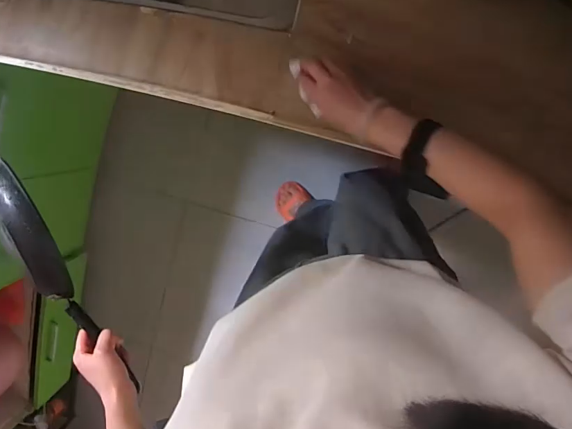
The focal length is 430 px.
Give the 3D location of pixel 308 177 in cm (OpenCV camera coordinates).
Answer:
(7.3, -11.6, 136.4)

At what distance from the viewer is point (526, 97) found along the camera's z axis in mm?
510

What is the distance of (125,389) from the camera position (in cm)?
48.3

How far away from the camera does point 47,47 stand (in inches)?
22.50

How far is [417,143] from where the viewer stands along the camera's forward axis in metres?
0.471

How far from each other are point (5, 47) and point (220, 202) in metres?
0.869

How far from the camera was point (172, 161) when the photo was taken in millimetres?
1307

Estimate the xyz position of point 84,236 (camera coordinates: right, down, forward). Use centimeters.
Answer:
(-68.8, 8.9, 135.8)

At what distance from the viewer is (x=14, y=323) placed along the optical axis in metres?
1.028

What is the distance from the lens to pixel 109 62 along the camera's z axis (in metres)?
0.576

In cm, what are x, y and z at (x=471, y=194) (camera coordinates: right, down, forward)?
(18.7, -1.6, 39.9)

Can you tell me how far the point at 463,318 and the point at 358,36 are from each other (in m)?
0.413

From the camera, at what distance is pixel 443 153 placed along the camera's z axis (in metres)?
0.424

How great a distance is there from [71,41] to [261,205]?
0.868m

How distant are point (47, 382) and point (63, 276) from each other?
3.388ft

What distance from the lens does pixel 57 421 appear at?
4.865 ft

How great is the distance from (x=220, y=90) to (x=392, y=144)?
260 mm
